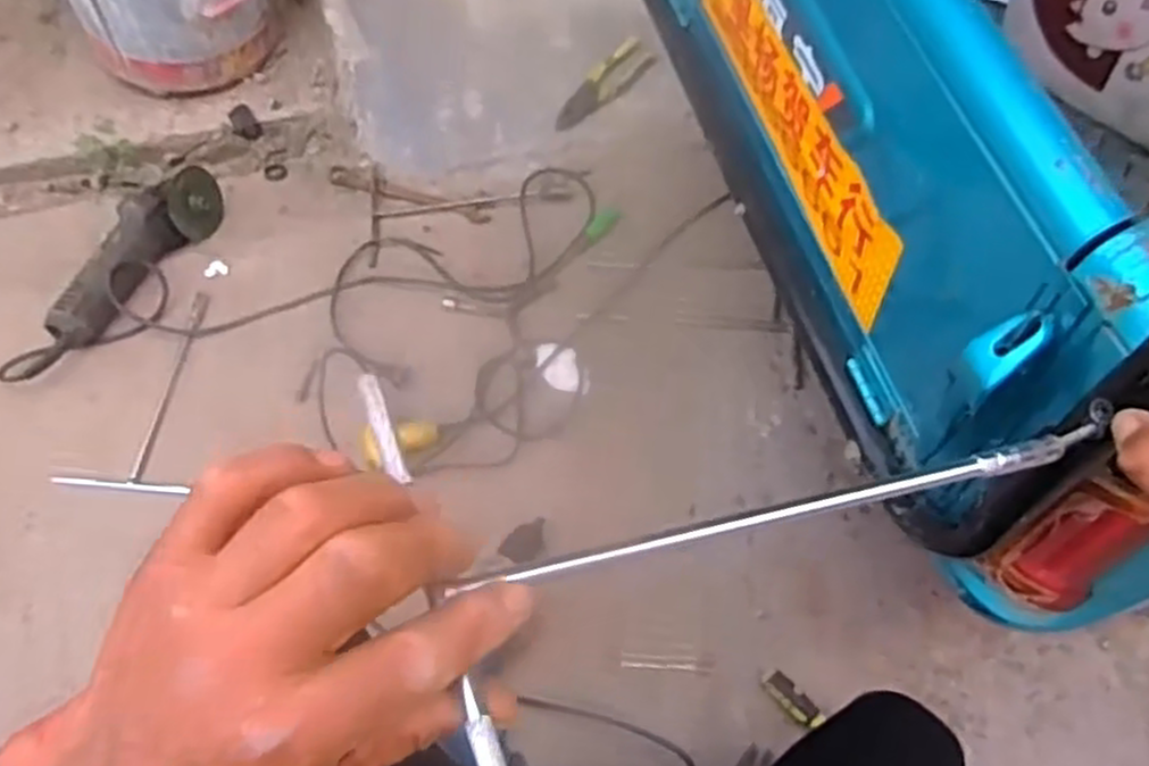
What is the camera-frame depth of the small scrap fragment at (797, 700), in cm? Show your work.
Opposite edges: (765, 675), (818, 725)
Physical size across the line of sight ≈ 7.9 cm
Apparent size = √((818 − 765)² + (725 − 675)²) = 73 px
Focal length ≈ 890 px
Depth = focal length × physical size ÷ apparent size = 890 × 7.9 ÷ 73 = 96.3 cm
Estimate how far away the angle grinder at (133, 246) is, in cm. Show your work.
Opposite edges: (45, 332), (213, 177)
Physical size across the line of sight ≈ 30.9 cm
Apparent size = √((213 − 45)² + (332 − 177)²) = 229 px
Depth = focal length × physical size ÷ apparent size = 890 × 30.9 ÷ 229 = 120.1 cm
